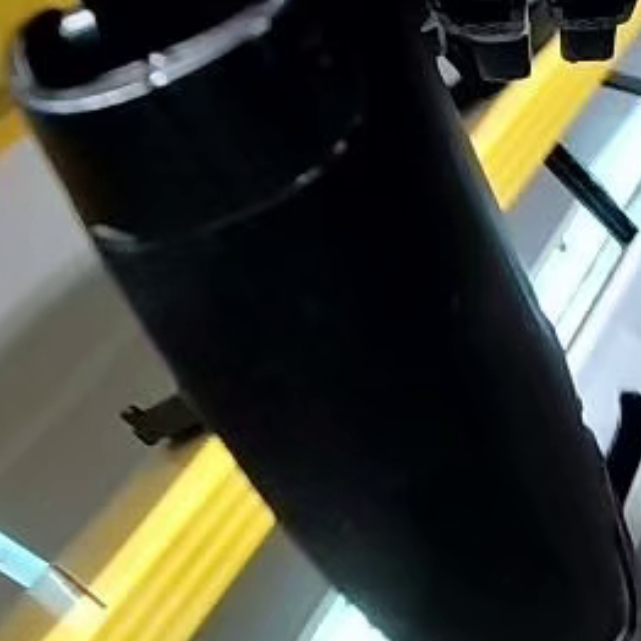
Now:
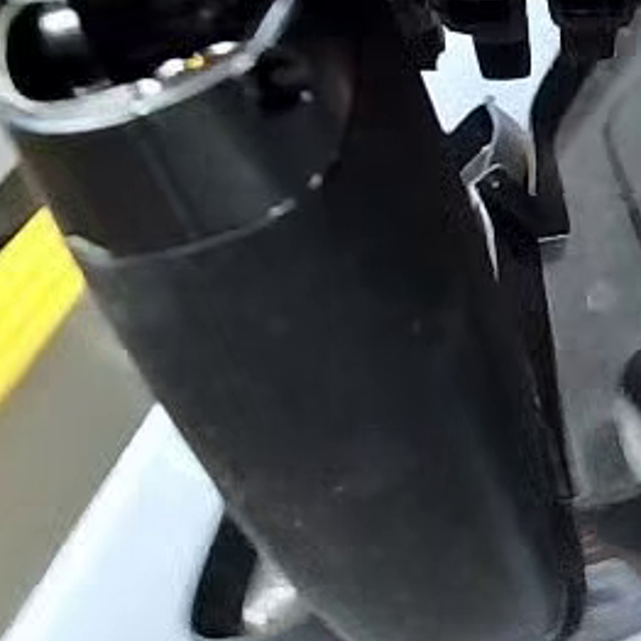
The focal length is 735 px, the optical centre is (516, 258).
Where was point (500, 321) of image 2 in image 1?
on the gripper
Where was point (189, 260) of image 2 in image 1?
on the gripper
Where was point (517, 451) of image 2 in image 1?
on the gripper
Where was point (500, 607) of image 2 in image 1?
on the gripper
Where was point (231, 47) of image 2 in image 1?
moved
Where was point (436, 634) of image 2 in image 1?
on the gripper
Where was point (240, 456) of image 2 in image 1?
on the gripper
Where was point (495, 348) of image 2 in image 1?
on the gripper
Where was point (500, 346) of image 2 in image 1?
on the gripper
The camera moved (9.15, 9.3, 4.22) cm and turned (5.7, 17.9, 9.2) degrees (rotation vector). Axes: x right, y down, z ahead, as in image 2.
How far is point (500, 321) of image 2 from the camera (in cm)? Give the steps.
In image 1: it moves with the camera, so can't triangulate
Estimated depth: about 7.6 cm
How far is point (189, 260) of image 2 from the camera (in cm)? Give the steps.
In image 1: it moves with the camera, so can't triangulate
Estimated depth: about 6.0 cm
